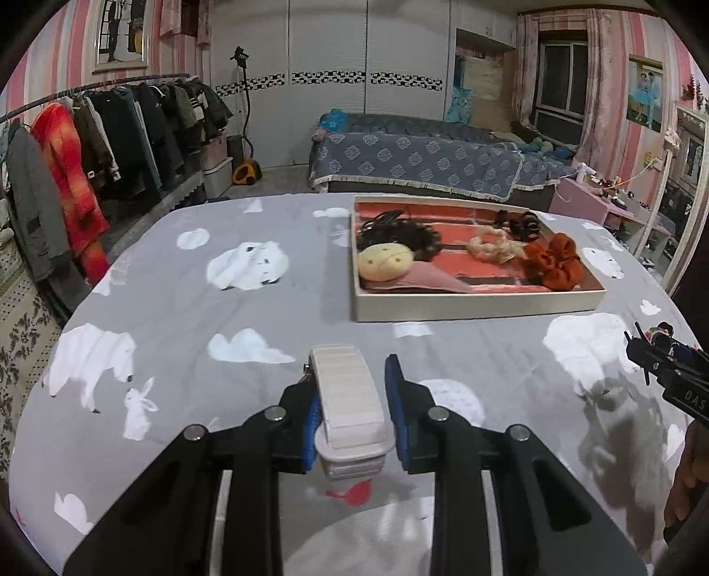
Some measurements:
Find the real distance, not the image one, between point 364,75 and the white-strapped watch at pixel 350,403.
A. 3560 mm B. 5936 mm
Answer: A.
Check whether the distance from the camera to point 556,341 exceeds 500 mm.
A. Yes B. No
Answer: B.
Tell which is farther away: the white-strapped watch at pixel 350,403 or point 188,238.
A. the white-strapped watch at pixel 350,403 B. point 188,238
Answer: B.
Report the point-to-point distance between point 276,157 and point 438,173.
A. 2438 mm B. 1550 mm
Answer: A.
